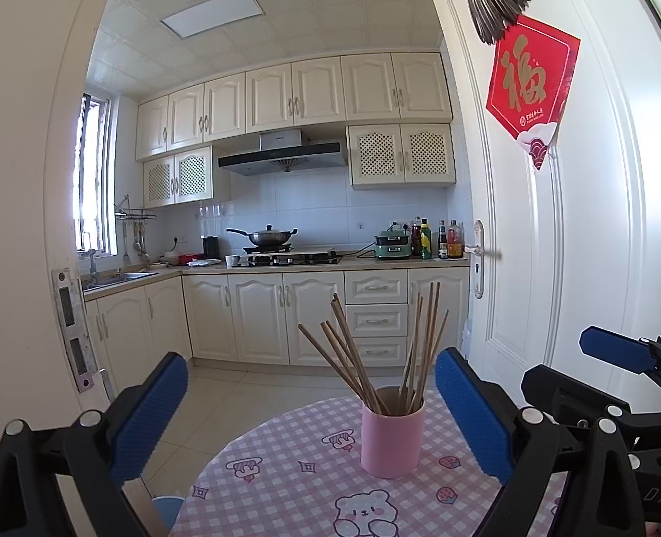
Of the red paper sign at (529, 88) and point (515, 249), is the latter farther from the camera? yes
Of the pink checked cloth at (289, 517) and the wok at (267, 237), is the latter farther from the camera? yes
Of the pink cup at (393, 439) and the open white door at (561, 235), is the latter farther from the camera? yes
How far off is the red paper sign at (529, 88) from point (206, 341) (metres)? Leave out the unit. 2.379
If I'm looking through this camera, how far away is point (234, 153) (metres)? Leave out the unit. 2.415
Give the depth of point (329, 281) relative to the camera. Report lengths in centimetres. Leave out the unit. 199.6
